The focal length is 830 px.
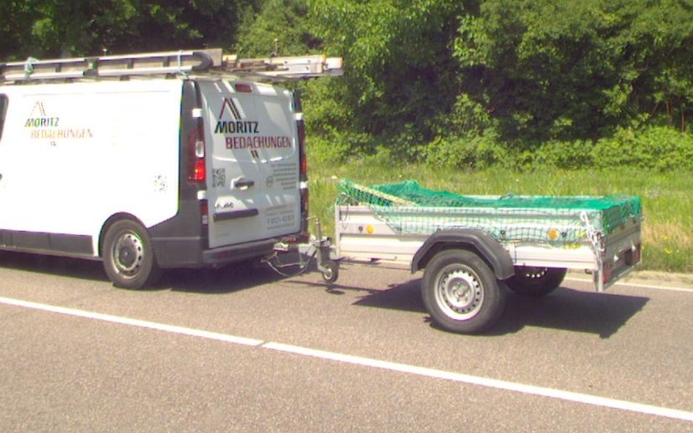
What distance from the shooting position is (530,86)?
18.5 m

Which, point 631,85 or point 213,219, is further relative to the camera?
point 631,85

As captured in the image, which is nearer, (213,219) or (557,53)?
(213,219)

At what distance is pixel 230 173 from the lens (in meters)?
7.64

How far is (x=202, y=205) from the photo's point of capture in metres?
7.27

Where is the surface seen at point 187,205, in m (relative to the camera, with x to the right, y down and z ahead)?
(-1.40, -0.09, 7.31)

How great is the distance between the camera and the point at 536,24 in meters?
17.6

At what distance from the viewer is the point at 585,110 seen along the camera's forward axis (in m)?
18.0

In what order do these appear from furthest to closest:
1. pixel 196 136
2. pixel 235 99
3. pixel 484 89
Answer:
pixel 484 89 > pixel 235 99 > pixel 196 136

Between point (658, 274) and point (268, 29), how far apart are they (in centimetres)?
1860

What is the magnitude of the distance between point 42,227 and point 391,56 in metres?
12.3

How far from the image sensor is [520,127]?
18.6 metres

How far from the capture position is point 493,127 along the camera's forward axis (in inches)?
741

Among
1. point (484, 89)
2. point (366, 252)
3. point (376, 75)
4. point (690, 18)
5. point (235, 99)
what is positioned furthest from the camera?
point (376, 75)

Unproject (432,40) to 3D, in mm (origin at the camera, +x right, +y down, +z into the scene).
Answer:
(2124, -4179, 20118)

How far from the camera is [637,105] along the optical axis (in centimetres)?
1807

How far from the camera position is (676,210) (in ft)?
32.2

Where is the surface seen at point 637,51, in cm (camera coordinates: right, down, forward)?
(620, -338, 1746)

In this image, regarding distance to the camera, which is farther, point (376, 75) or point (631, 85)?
point (376, 75)

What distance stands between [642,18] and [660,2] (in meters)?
1.23

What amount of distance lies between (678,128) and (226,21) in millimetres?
14687

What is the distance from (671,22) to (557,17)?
8.32 ft

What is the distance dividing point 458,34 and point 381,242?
1451 cm
